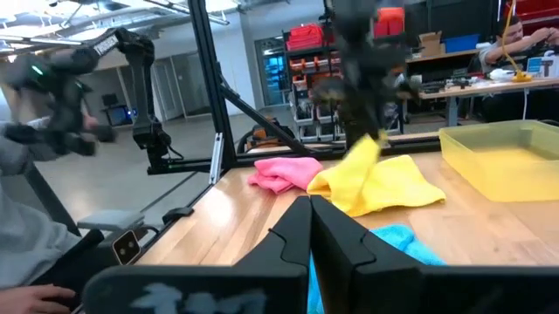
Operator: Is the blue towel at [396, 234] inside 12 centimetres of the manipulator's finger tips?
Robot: no
